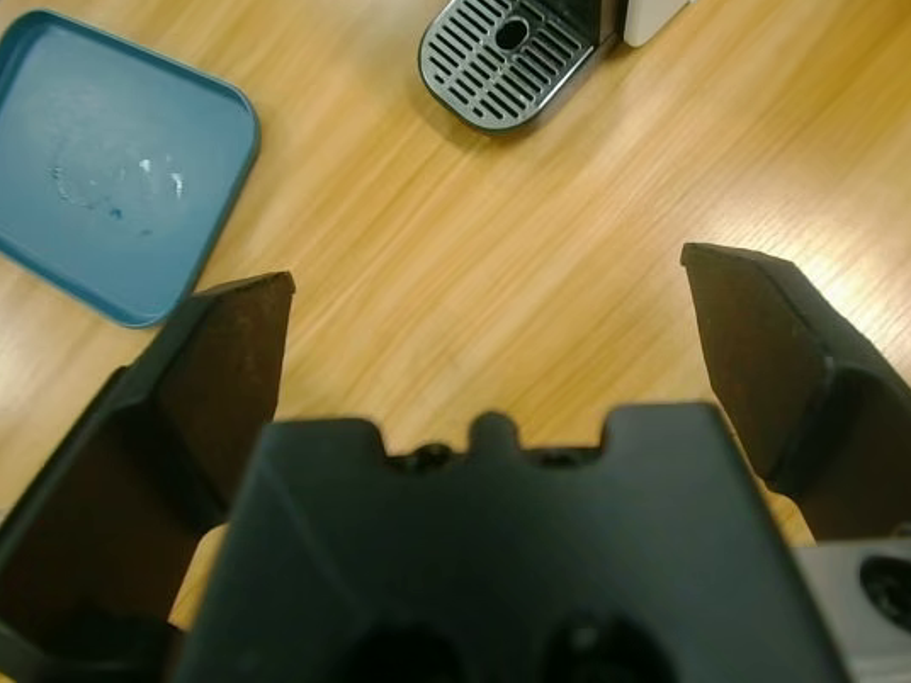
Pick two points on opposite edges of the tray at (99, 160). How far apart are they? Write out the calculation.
Real size ≈ 17.0 cm
Edge pixels: (42, 275), (150, 52)
Apparent size = √((150 − 42)² + (275 − 52)²) = 248 px
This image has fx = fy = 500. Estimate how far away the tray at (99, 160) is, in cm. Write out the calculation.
Depth = focal length × real size / apparent size = 500 × 17.0 / 248 = 34.3 cm
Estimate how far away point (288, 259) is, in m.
0.32
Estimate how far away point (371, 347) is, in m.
0.30
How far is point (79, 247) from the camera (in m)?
0.34
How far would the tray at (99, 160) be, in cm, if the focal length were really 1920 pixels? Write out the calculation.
Depth = focal length × real size / apparent size = 1920 × 17.0 / 248 = 131.6 cm
